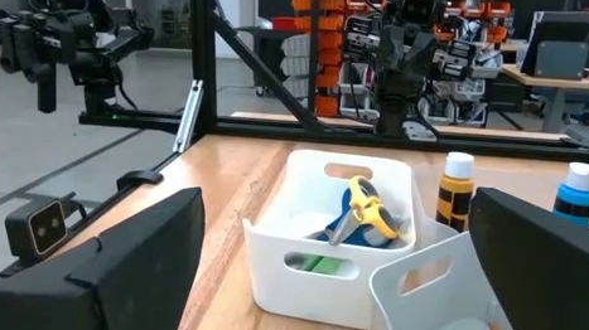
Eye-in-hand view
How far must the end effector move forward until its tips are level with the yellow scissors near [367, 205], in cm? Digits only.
26.1
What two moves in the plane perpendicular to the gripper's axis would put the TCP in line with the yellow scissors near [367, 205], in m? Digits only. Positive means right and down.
+0.060, +0.156
